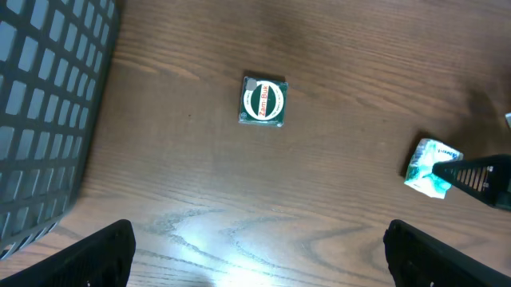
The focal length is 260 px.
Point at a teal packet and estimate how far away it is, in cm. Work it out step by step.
Position in the image: (433, 152)
Edge pixels: (421, 192), (444, 144)
Apparent size = √((444 − 421)² + (192 − 144)²) = 53 px
Physical size ≈ 7.8 cm
Depth = focal length × physical size / apparent size = 260 × 7.8 / 53 = 38.3 cm
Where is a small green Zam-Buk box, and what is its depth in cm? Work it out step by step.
Position in the image: (265, 92)
Edge pixels: (241, 99), (285, 105)
Apparent size = √((285 − 241)² + (105 − 99)²) = 44 px
Physical size ≈ 6.1 cm
Depth = focal length × physical size / apparent size = 260 × 6.1 / 44 = 36.0 cm
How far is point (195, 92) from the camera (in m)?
0.378
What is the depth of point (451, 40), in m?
0.424
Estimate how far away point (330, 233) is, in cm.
38.3
